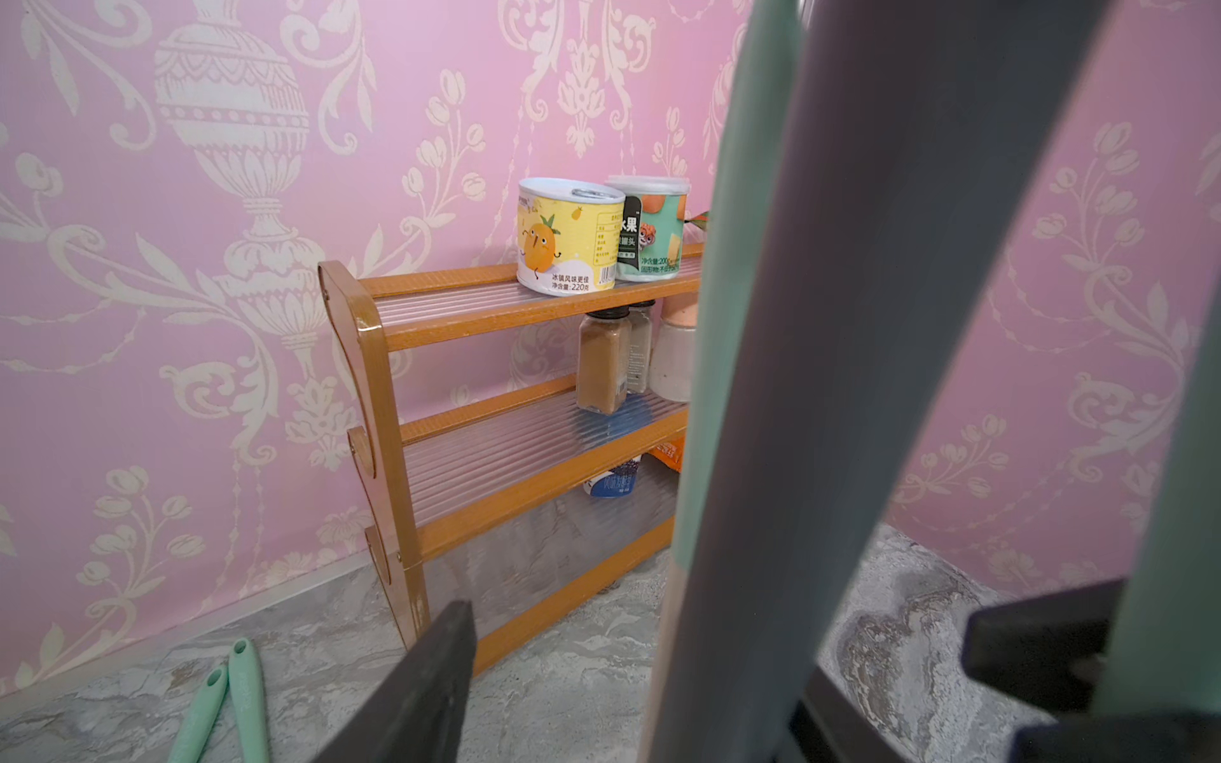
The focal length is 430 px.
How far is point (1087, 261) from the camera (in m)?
0.413
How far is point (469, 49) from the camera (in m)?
0.361
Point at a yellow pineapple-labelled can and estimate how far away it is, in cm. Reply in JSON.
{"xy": [570, 213], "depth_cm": 27.3}
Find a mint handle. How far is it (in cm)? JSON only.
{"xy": [205, 706], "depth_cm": 32.0}
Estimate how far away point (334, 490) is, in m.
0.434
